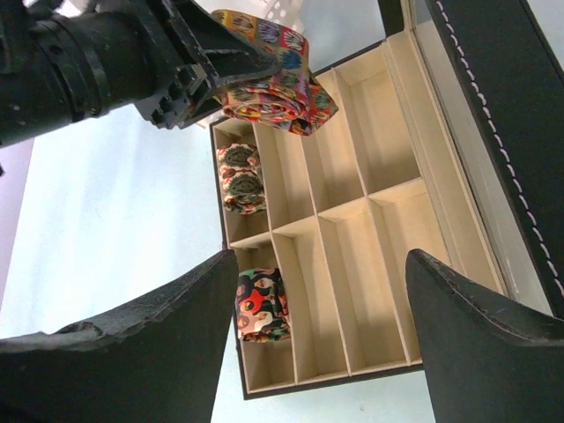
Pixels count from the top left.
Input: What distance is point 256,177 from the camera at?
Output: 453 mm
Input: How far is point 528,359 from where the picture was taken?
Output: 56 mm
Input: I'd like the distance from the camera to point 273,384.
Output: 414 mm
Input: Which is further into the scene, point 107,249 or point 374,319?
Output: point 107,249
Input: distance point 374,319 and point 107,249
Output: 452 mm
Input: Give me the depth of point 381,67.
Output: 438 mm
